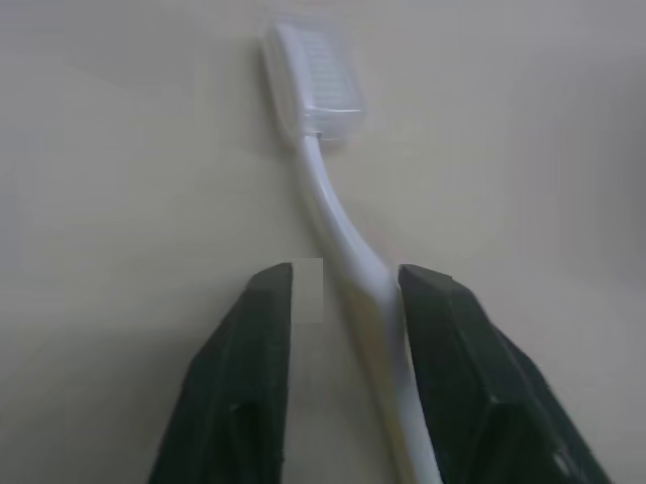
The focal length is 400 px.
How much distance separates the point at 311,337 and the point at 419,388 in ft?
0.101

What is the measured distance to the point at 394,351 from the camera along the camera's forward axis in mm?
94

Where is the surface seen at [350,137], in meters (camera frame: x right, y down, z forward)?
(0.009, -0.033, 0.124)

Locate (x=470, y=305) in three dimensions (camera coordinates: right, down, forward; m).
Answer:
(0.027, 0.011, 0.073)

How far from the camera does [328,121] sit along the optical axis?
0.377 feet

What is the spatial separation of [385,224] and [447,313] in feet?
0.144

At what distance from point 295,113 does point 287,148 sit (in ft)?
0.038

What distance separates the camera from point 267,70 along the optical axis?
0.126 metres

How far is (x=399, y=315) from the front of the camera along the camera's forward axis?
9.6 cm

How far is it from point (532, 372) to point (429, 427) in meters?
0.023

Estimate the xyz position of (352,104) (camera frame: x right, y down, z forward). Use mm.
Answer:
(9, -41, 118)

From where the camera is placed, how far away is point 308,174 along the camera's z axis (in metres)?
0.116

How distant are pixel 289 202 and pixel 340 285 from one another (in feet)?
0.092

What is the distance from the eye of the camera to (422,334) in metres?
0.079

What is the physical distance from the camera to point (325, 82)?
0.382 feet

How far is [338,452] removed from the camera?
8.7cm

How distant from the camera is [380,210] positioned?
0.114 metres

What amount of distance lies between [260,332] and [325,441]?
34 millimetres
